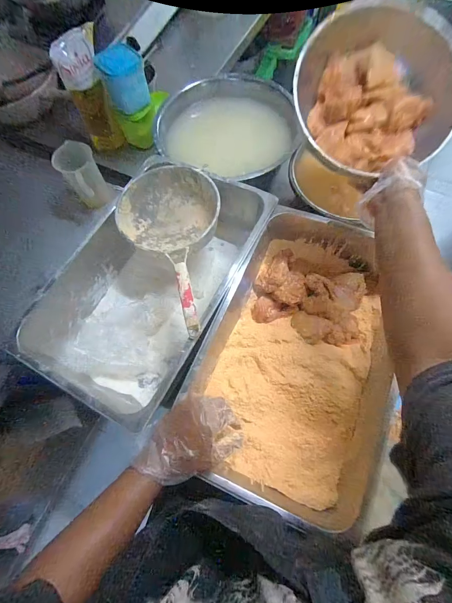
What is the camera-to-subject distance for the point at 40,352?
582 mm

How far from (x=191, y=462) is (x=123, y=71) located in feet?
2.973

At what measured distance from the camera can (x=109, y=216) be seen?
64.3 cm

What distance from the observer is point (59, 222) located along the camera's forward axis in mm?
806

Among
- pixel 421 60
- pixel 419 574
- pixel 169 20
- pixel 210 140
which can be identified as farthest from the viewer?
pixel 421 60

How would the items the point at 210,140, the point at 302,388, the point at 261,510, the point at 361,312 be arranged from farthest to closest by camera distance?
the point at 210,140, the point at 361,312, the point at 302,388, the point at 261,510

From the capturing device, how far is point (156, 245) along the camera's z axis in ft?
2.194

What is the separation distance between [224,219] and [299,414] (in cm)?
49.5

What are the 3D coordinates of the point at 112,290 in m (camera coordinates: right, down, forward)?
(-0.286, -0.026, 0.731)

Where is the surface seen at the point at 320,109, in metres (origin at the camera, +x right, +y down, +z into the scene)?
(0.174, -0.353, 0.543)

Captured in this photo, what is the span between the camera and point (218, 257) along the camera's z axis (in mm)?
755

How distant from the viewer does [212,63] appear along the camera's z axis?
3.712 feet

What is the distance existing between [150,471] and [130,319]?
355 mm

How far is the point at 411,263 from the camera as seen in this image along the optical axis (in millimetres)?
405

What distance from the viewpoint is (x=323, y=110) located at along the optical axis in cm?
54.1

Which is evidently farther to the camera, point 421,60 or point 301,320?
point 421,60

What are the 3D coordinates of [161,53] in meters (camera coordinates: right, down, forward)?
(-0.231, -0.891, 1.062)

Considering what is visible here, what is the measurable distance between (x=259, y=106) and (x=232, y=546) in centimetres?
98.1

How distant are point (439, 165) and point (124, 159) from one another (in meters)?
2.268

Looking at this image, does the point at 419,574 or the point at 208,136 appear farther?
the point at 208,136

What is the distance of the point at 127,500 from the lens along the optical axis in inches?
14.45

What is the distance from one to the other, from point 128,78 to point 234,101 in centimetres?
27.9
